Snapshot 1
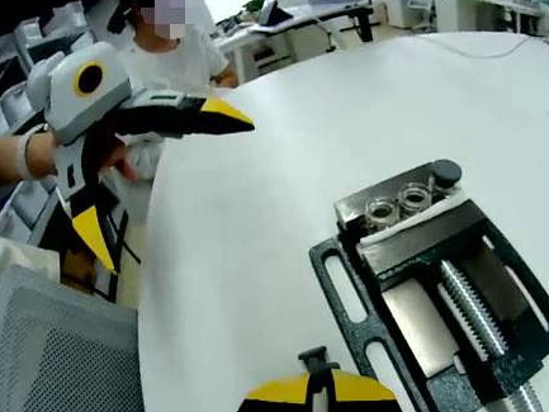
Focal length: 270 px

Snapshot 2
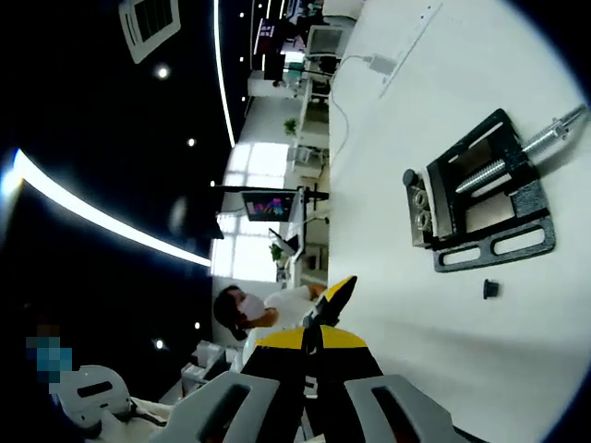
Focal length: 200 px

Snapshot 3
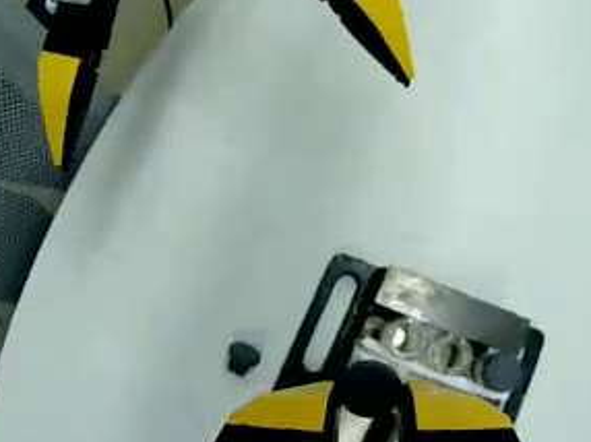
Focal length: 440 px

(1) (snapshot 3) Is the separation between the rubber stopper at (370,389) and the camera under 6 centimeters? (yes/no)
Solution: no
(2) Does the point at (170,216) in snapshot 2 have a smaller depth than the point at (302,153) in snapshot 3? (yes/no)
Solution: no
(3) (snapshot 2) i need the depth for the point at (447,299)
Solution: 17.2 centimeters
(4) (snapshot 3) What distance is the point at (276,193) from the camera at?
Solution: 26.6 centimeters
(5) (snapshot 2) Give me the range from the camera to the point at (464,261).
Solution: 15.1 centimeters
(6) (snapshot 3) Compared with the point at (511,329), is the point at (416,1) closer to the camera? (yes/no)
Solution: no
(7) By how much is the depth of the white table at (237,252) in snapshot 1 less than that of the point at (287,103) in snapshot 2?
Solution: 464.7 centimeters
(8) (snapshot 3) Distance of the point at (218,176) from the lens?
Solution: 27.2 centimeters
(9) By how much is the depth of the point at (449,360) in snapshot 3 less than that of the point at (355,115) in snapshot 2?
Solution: 31.6 centimeters
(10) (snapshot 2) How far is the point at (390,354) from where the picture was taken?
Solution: 25.6 centimeters
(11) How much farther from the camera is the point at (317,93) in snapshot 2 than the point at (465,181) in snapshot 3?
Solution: 288.7 centimeters
